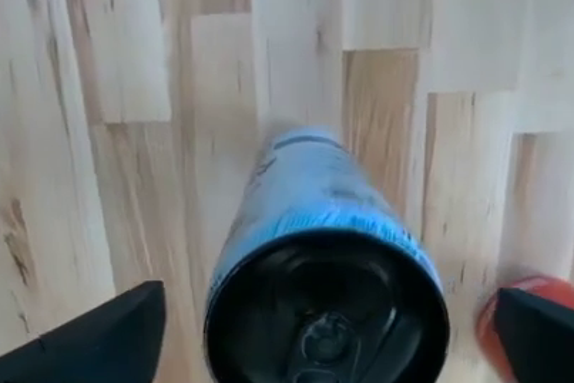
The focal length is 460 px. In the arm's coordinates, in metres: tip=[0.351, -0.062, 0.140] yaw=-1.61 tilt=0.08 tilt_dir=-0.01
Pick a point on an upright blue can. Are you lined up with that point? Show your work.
Upright blue can: at (324, 289)
Where the gripper would land: (341, 304)
Gap right in the picture ≈ -0.005 m
Gap up in the picture ≈ 0.007 m
Picture right, in the arm's axes = (cos(yaw), sin(yaw)) = (cos(-1.61), sin(-1.61)) = (-0.039, -0.999)
Picture up, in the arm's axes = (-sin(yaw), cos(yaw)) = (0.999, -0.039)
Move = gap right × picture right + gap up × picture up = -0.005 × (-0.039, -0.999) + 0.007 × (0.999, -0.039) = (0.007, 0.005) m
Goal = tip + move = (0.351, -0.062) + (0.007, 0.005) = (0.358, -0.057) m
Length of the move = √(0.007² + 0.005²) = 0.009 m
Lined up (within 0.02 m)? 0.009 < 0.02, so yes
